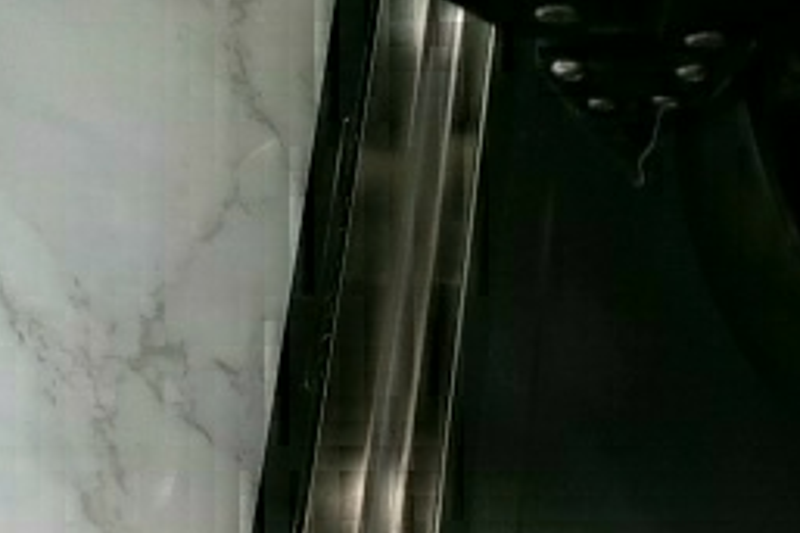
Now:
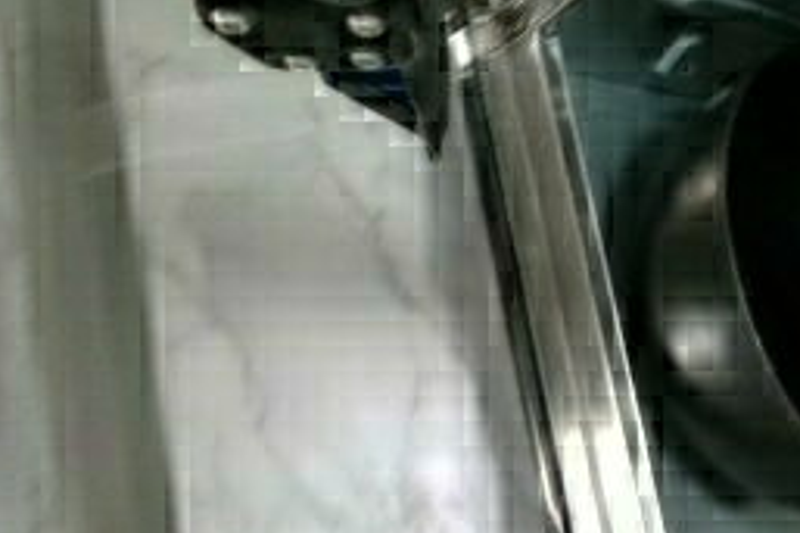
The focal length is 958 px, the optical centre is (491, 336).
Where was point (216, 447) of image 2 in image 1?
out of view
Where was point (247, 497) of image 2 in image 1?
out of view
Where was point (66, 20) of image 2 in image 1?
out of view
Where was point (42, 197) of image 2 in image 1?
out of view
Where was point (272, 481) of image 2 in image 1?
out of view
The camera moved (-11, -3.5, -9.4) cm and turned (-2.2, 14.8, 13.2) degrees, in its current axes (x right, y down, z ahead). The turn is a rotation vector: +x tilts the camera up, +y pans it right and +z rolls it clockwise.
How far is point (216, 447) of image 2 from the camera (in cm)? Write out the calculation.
Match in image 1: out of view, so can't triangulate
Depth by eye ≈ 26.5 cm
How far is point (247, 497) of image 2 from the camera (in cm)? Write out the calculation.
Match in image 1: out of view, so can't triangulate
Depth by eye ≈ 26.7 cm
